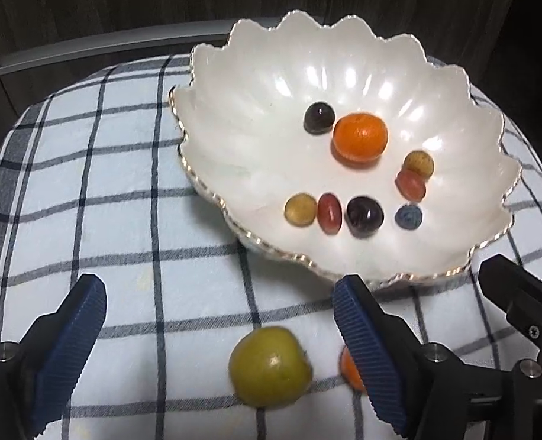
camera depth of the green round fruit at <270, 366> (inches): 7
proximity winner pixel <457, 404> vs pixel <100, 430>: pixel <457, 404>
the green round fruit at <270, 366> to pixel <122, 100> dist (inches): 11
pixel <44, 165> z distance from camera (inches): 11
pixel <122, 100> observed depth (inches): 13
